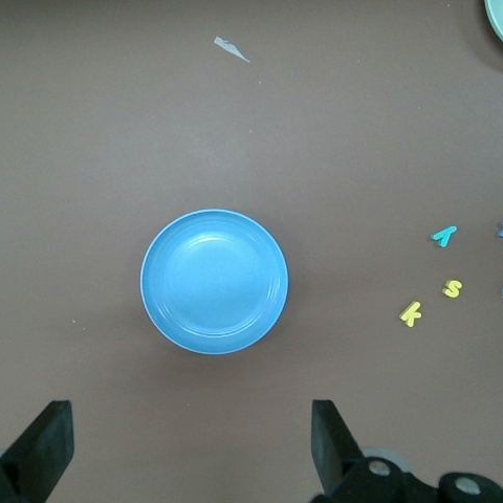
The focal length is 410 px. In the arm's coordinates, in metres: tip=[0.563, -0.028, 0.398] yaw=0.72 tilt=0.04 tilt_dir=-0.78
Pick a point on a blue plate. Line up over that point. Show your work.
Blue plate: pixel (214, 272)
Where the gripper would land: (211, 263)
Gap right in the picture ≈ 0.004 m
Gap up in the picture ≈ -0.013 m
Picture right, in the arm's axes = (cos(yaw), sin(yaw)) = (cos(0.72), sin(0.72)) = (0.752, 0.659)
Picture up, in the arm's axes = (-sin(yaw), cos(yaw)) = (-0.659, 0.752)
Move = gap right * picture right + gap up * picture up = 0.004 * (0.752, 0.659) + (-0.013) * (-0.659, 0.752) = (0.012, -0.007) m
New position = tip + move = (0.563, -0.028) + (0.012, -0.007) = (0.575, -0.035) m
Distance to move = sqrt(0.012^2 + (-0.007)^2) = 0.014 m
Lined up before the move (within 0.02 m)? 0.014 < 0.02, so yes
